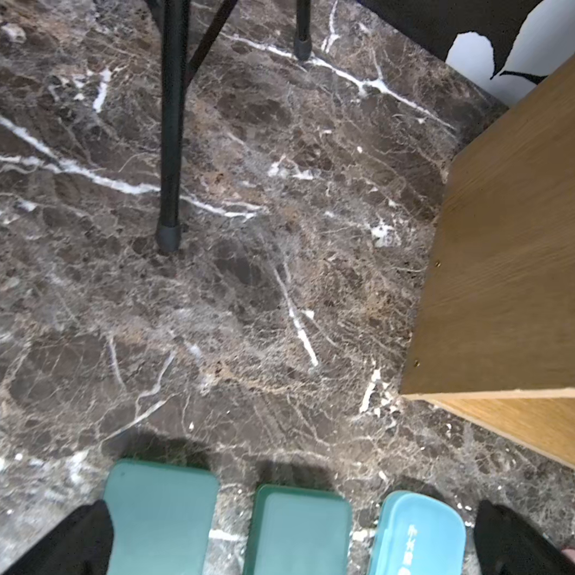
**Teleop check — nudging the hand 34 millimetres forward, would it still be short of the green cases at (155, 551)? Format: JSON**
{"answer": true}

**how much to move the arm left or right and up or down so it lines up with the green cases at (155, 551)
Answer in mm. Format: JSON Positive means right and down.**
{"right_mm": -88, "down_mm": 131}

